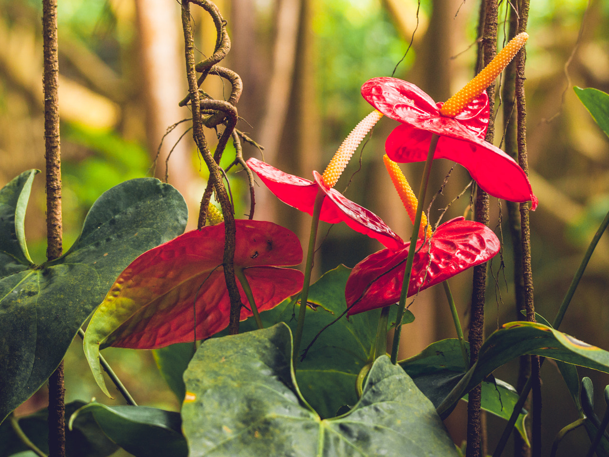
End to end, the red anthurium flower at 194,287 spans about 13.6 centimeters.
